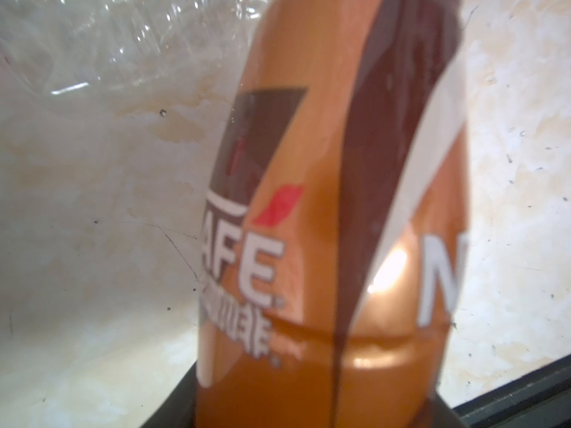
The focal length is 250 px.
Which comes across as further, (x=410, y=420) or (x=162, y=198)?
(x=162, y=198)

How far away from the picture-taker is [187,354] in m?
0.154

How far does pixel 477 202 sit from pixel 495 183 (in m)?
0.017

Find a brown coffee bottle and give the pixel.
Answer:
(325, 222)

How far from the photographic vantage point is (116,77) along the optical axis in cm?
13.2

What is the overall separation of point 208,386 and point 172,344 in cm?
11.3

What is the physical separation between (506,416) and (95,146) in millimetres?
312

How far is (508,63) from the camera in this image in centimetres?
14.2

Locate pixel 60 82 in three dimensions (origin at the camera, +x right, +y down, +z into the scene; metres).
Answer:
(-0.115, -0.063, 0.131)

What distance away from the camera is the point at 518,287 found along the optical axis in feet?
0.534

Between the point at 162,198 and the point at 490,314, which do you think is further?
the point at 490,314

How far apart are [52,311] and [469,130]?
0.262 metres

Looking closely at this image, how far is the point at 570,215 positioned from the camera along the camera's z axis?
158mm

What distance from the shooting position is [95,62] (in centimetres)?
13.0

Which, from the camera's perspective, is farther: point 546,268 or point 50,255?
point 546,268

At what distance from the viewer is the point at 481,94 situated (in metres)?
0.144

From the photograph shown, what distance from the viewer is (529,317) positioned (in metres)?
0.166

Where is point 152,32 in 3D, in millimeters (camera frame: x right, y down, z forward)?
(-69, -89, 130)
